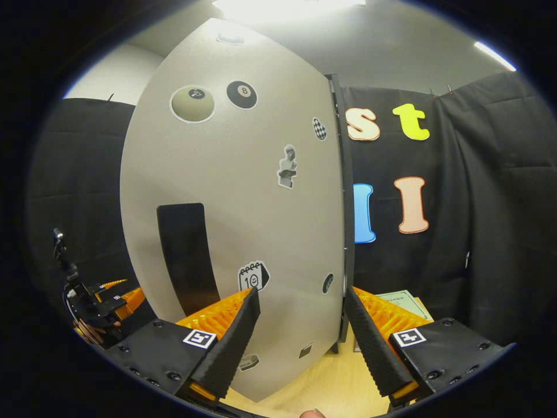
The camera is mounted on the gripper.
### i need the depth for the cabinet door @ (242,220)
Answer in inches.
6.9 in

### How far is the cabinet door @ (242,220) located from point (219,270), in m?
0.058 m

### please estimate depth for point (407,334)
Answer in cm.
5.2 cm

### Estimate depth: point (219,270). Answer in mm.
153 mm

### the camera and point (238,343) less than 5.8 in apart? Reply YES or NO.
YES

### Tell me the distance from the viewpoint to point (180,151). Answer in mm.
128 mm

